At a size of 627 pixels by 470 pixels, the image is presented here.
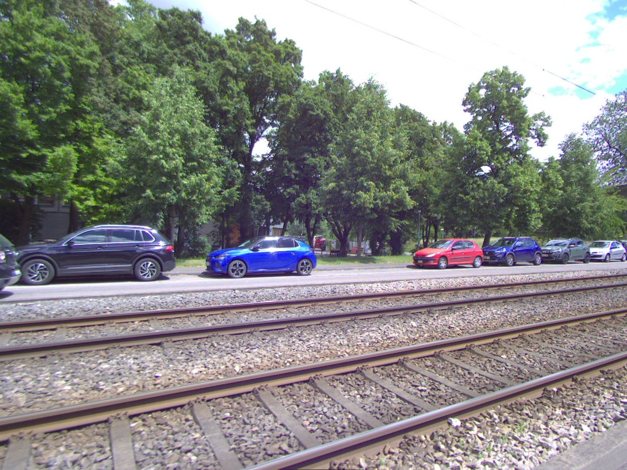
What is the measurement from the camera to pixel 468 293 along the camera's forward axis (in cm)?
1025

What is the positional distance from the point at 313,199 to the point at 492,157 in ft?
39.4

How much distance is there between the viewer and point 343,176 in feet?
66.8

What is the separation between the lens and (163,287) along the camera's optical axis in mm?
9992

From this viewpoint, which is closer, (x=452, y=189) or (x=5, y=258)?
(x=5, y=258)

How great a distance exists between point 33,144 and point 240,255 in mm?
15642

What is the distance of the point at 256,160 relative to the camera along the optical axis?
1167 inches

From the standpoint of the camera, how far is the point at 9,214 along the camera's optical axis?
2386 cm

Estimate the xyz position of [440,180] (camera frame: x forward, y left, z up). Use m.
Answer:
(26.68, -8.89, 3.66)

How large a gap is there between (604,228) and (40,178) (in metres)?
41.6

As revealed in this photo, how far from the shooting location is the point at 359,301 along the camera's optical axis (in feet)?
28.6

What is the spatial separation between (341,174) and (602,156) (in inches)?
1548

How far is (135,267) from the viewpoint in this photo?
1176cm

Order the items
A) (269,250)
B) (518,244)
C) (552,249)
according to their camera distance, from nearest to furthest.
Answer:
(269,250) → (518,244) → (552,249)

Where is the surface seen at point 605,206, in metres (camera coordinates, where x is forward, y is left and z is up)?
(32.58, -25.46, 2.43)

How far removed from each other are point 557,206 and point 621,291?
78.1ft

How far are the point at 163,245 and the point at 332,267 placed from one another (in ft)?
24.7

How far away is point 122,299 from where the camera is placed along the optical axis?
7671 mm

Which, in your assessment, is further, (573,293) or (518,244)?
(518,244)

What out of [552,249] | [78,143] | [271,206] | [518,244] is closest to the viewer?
[78,143]

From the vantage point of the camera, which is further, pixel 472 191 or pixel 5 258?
pixel 472 191

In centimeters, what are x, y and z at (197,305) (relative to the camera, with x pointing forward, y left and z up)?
(720, 213, -125)

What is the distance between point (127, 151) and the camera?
1573 centimetres
